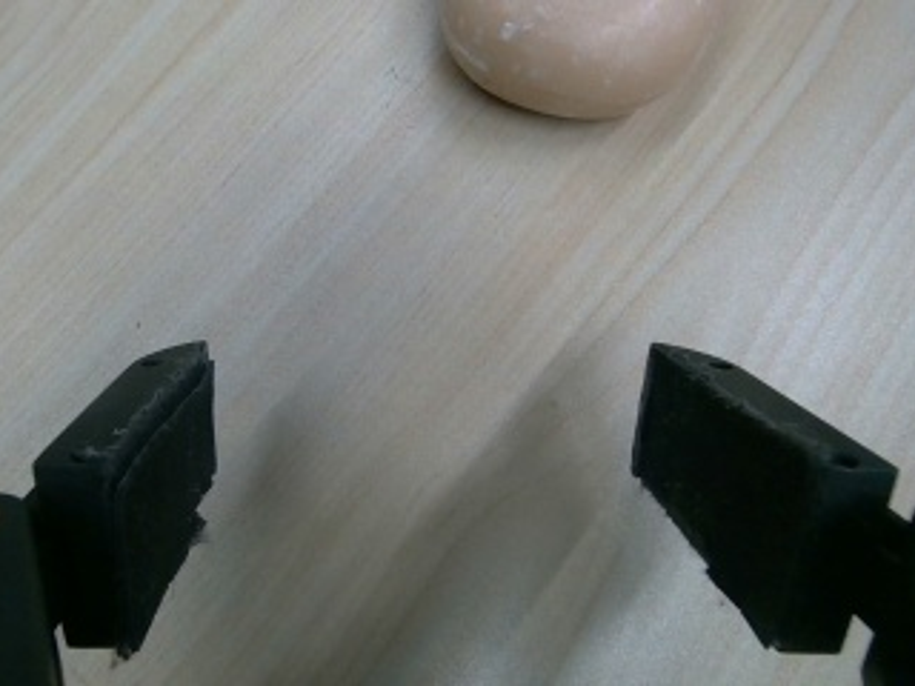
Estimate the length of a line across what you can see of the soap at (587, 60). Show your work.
True size: about 4.4 cm
Edges: (453, 60), (690, 60)
Size in pixels = 690 - 453 = 237 px
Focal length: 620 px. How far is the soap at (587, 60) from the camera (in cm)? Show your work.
Distance from the camera = focal length * true size / size in pixels = 620 * 4.4 / 237 = 11.5 cm
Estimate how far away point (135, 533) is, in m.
0.07
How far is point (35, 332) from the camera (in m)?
0.13
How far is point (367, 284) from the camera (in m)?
0.13
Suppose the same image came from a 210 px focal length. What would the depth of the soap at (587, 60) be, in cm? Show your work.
Distance from the camera = focal length * true size / size in pixels = 210 * 4.4 / 237 = 3.9 cm
